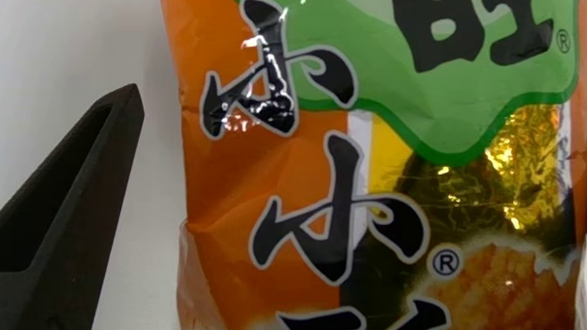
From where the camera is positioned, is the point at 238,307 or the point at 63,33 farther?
the point at 63,33

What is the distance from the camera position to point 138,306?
14.1 centimetres

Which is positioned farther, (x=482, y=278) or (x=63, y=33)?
(x=63, y=33)

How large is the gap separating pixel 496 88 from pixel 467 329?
0.126 feet

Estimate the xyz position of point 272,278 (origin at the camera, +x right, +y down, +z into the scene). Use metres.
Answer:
(-0.003, 0.019, 0.090)

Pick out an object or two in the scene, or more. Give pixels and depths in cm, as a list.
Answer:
- cookie (386, 135): 8.4 cm

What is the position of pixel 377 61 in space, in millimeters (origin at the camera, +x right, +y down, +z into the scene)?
(13, -17, 84)

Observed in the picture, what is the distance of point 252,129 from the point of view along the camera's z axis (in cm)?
9.2

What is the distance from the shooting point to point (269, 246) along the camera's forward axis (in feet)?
0.296

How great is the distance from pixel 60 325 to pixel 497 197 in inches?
2.70

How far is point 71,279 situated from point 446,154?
0.199 feet

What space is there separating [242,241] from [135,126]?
4.1cm

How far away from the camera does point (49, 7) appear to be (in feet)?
0.446

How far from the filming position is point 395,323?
0.278 feet

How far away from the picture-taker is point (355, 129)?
8.6cm

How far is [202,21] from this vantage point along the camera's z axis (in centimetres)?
9.2

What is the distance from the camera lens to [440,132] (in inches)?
3.27
